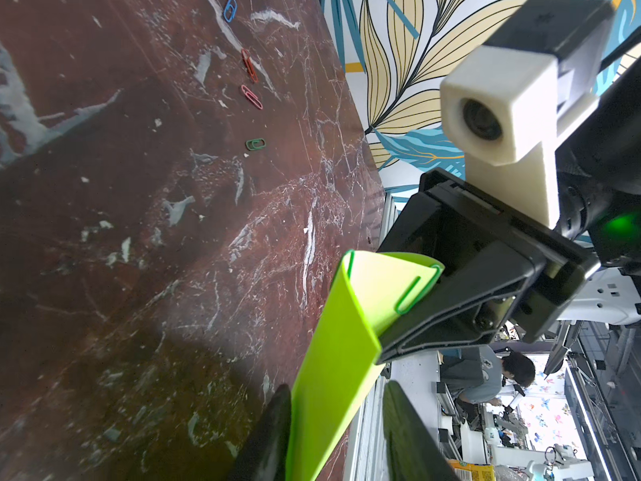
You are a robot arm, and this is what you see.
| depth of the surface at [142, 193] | 6.4 in. |
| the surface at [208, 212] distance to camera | 7.8 in. |
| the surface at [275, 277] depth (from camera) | 9.8 in. |
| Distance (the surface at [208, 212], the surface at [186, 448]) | 5.4 in. |
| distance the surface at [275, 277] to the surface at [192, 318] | 3.4 in. |
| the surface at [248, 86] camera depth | 10.3 in. |
